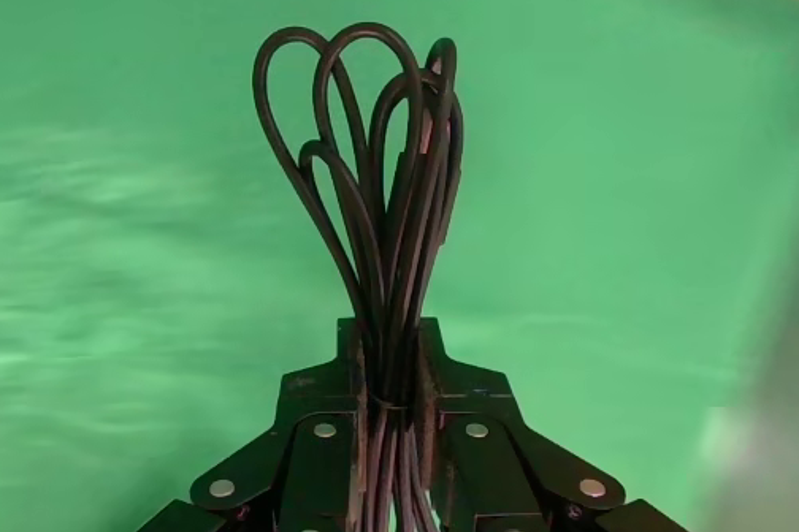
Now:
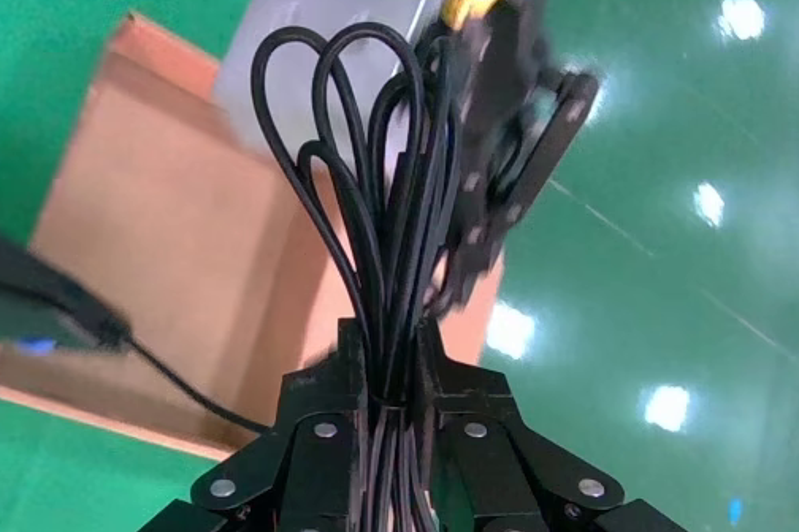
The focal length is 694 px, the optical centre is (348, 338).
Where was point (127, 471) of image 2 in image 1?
[698, 34]
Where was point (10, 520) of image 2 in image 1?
[558, 91]
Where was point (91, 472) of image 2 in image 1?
[654, 31]
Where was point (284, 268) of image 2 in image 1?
out of view
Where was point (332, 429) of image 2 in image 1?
on the gripper
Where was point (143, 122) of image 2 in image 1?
out of view
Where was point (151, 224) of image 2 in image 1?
out of view
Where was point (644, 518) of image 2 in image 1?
on the gripper
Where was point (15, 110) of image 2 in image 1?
out of view
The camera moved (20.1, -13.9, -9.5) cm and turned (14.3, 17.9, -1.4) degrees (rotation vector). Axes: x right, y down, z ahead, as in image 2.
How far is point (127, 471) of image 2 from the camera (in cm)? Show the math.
Match in image 1: (698, 34)
Lens distortion: small
With the camera's turn undone = (698, 34) rotated by (-14.3, -17.9, 1.4) degrees = (446, 248)
Parallax in x = 446 - 127 = 319 px
Pixels from centre = 446 - 348 = 98 px
Depth = (focal length * move right - pixels from centre * move ahead) / parallax = (694 * 20.1 - 98 * (-9.5)) / 319 = (13949.4 - (-931)) / 319 = 14880.4 / 319 = 46.6 cm
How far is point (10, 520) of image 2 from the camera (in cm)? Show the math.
Match in image 1: (558, 91)
Lens distortion: small
With the camera's turn undone = (558, 91) rotated by (-14.3, -17.9, 1.4) degrees = (333, 283)
Parallax in x = 333 - 10 = 323 px
Pixels from centre = 333 - 348 = -15 px
Depth = (focal length * move right - pixels from centre * move ahead) / parallax = (694 * 20.1 - (-15) * (-9.5)) / 323 = (13949.4 - 142.5) / 323 = 13806.9 / 323 = 42.7 cm
